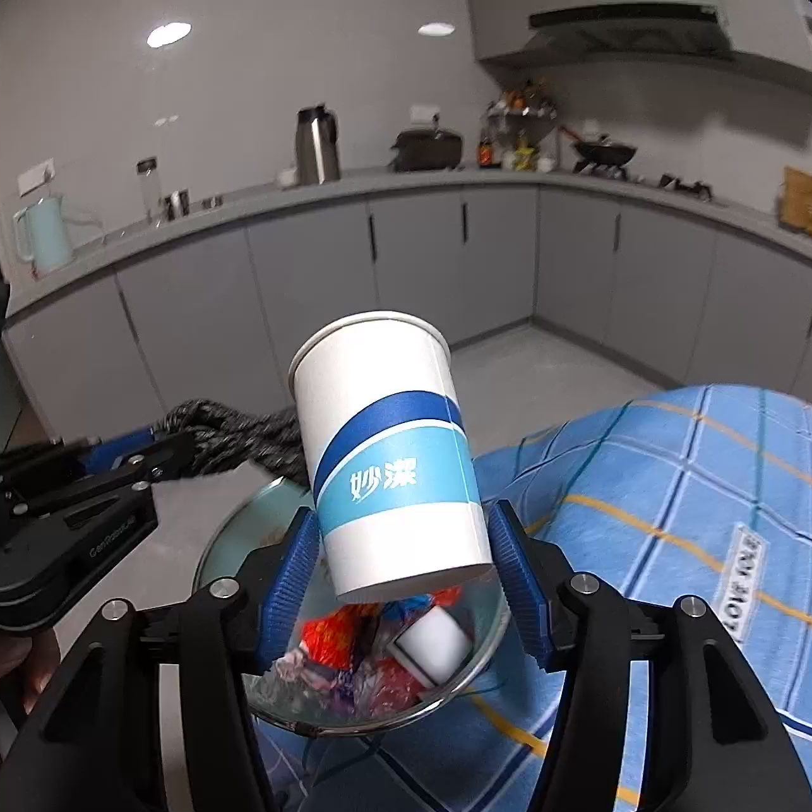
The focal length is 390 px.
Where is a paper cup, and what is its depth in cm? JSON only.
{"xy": [389, 455], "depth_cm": 10.3}
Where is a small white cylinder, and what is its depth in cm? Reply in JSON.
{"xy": [434, 644], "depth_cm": 27.0}
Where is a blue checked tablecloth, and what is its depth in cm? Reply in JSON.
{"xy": [689, 506], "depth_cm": 22.2}
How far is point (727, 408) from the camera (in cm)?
29.8
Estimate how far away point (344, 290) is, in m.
1.209
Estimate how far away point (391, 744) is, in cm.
17.1
